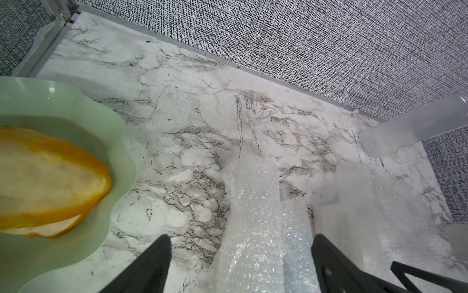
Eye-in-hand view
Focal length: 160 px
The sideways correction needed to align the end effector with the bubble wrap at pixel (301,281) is 8.9 centimetres to the right.
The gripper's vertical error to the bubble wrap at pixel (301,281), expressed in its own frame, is 17.6 centimetres down.
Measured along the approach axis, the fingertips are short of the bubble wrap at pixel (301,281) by 6.7 centimetres.
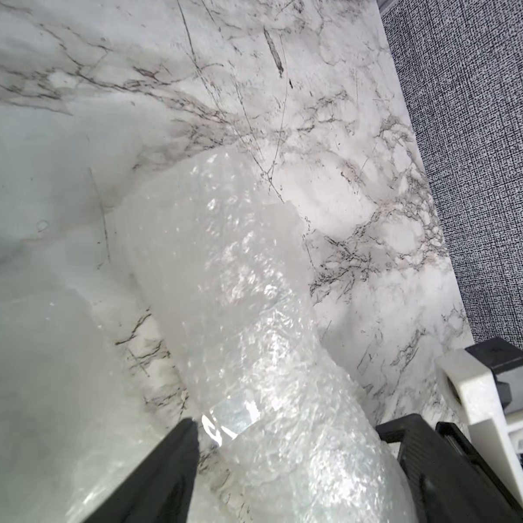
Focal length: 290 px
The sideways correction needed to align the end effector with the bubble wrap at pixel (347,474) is 2.6 centimetres to the right.
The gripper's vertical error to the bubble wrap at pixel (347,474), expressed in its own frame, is 7.0 centimetres down.
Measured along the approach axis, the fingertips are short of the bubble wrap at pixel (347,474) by 2.7 centimetres.
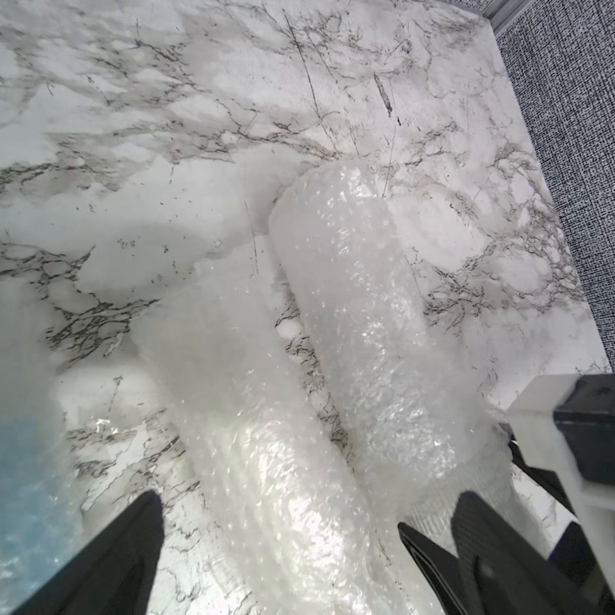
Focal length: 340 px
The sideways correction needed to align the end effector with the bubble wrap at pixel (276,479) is 1.3 centimetres to the left.
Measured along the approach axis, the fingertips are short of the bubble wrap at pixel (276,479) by 5.3 centimetres.
